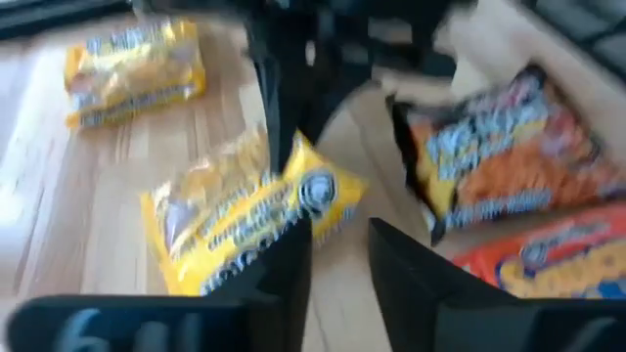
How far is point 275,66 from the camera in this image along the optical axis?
167mm

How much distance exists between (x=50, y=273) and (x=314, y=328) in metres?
0.192

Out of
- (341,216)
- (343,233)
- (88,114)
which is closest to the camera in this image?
(341,216)

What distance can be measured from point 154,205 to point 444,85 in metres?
0.265

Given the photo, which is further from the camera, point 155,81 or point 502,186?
point 155,81

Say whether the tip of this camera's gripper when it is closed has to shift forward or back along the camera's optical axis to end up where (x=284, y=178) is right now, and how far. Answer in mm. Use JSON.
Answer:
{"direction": "forward", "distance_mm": 83}

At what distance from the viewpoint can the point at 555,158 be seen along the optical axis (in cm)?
19.9

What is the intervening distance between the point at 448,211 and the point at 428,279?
0.452 ft

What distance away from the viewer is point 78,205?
0.253 meters

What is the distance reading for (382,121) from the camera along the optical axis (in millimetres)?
274

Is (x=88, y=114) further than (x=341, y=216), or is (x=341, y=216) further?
(x=88, y=114)

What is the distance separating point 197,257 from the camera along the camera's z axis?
0.185 metres

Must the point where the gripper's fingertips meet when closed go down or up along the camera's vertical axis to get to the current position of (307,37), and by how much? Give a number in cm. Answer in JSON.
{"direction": "up", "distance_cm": 9.4}

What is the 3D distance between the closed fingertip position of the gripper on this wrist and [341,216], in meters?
0.077

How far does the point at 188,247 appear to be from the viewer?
0.190 meters

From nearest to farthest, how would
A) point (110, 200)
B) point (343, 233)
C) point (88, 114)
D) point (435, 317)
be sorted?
point (435, 317), point (343, 233), point (110, 200), point (88, 114)

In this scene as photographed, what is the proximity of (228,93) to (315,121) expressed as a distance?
157 mm

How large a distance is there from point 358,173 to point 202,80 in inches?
7.14

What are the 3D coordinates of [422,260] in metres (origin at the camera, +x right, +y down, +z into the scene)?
(0.025, 0.019, 0.074)

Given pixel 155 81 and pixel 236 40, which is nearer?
pixel 155 81

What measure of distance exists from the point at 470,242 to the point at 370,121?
127 mm

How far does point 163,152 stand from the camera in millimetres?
277

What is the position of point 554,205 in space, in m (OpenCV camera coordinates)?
(0.142, 0.016, 0.186)

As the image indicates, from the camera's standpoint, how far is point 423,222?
0.219m

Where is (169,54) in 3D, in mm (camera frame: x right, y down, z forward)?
(-141, -121, 306)

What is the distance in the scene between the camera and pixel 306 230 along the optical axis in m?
0.093

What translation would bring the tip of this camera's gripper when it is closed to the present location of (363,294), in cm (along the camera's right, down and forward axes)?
(2.0, 5.3, 8.6)
